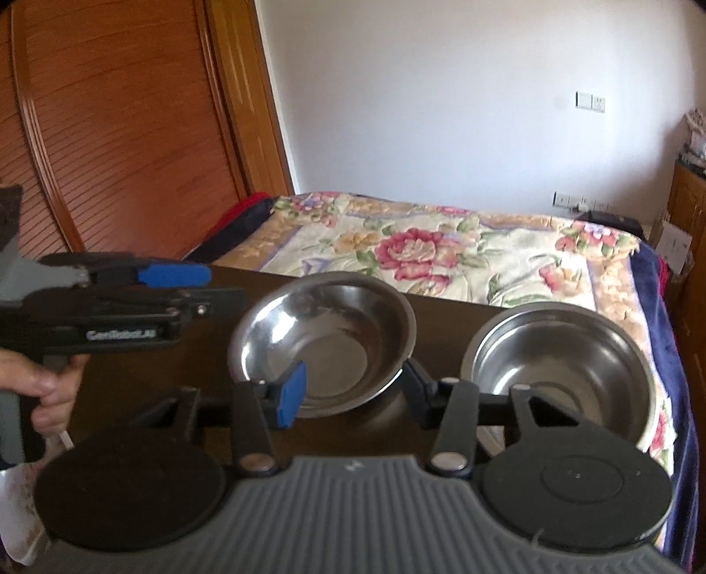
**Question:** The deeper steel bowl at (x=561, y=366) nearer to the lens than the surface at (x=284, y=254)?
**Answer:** yes

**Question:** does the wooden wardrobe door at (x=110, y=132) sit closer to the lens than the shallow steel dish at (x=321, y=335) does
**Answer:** no

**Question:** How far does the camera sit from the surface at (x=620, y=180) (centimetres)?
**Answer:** 128.0 cm

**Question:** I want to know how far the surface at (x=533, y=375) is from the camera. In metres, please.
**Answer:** 0.195 m

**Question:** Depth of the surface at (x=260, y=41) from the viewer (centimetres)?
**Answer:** 157.9 cm

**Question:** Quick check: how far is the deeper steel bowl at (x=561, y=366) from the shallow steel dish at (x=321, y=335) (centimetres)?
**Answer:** 17.0 cm

